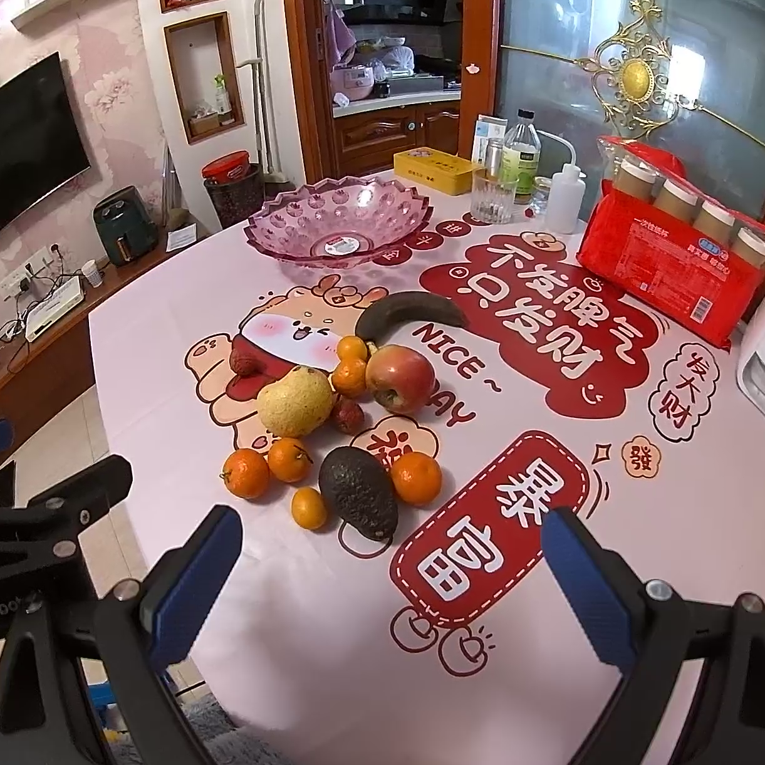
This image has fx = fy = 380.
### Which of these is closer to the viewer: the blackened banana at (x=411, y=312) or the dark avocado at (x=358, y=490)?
The dark avocado

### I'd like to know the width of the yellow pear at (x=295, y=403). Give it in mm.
70 millimetres

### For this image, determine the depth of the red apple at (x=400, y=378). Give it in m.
0.341 metres

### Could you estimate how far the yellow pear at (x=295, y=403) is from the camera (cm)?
32.2 centimetres

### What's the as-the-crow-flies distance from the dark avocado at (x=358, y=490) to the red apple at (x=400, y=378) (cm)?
10.9 centimetres

